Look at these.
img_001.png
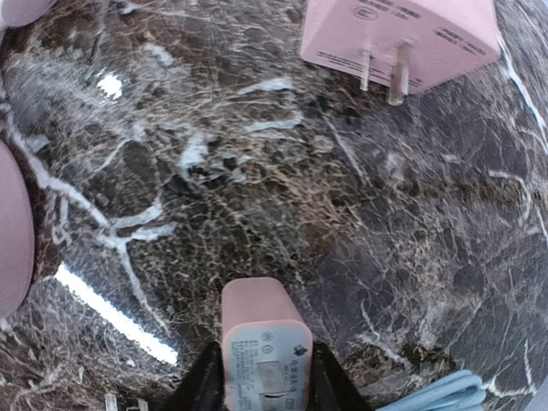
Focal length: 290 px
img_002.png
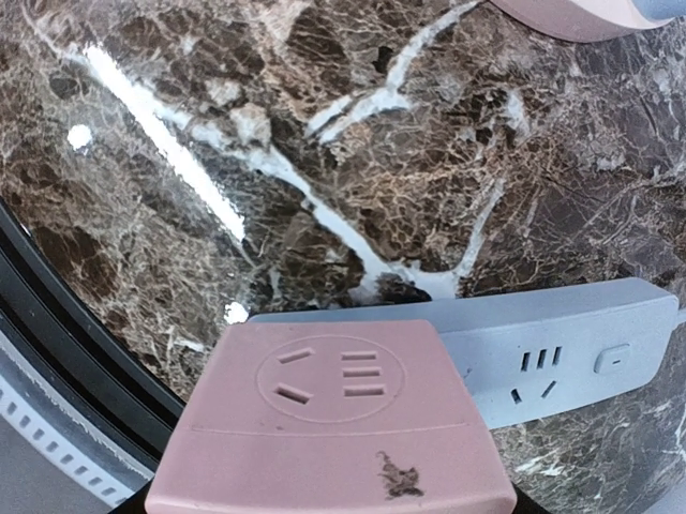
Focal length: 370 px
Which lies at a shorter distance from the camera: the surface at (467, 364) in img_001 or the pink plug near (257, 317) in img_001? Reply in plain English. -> The pink plug near (257, 317) in img_001 is closest.
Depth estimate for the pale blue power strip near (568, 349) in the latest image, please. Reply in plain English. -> Close to 103 millimetres.
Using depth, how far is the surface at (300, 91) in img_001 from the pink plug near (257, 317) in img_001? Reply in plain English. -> approx 90 millimetres
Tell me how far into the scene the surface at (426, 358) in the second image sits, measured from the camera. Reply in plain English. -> 82 millimetres, roughly.
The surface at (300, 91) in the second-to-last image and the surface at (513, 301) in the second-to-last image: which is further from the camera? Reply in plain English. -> The farther one is the surface at (513, 301) in the second-to-last image.
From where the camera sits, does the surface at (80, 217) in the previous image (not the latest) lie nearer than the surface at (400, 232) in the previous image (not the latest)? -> yes
